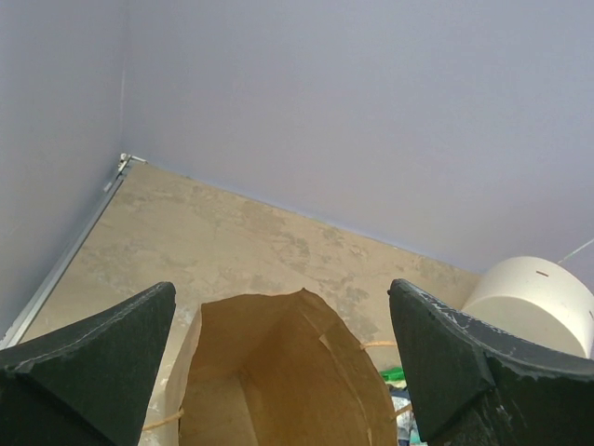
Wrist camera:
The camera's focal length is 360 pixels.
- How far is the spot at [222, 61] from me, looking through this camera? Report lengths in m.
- Its depth is about 0.686 m.
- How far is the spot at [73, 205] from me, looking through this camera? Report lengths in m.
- Its depth is about 0.673 m.
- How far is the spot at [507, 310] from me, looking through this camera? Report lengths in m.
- Its depth is about 0.687 m.
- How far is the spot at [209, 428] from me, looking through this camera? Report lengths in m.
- Its depth is about 0.549 m.
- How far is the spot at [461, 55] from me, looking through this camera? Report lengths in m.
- Its depth is about 0.646 m.
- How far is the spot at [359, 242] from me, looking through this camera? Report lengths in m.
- Its depth is about 0.948 m.
